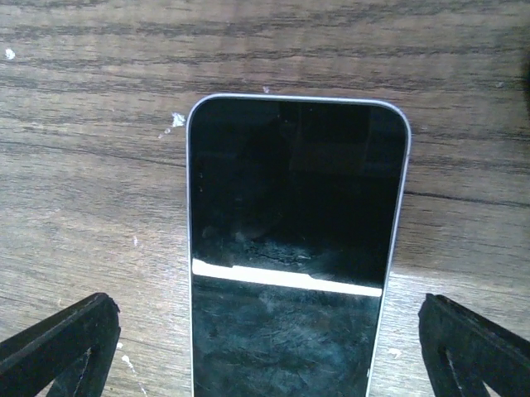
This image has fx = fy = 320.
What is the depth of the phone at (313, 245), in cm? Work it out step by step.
Real size: about 7.2 cm
Edges: (189, 245), (393, 245)
Apparent size = 393 - 189 = 204 px
Distance = focal length * real size / apparent size = 320 * 7.2 / 204 = 11.3 cm
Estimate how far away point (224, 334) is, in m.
0.126
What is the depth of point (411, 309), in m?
0.119
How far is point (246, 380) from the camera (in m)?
0.130
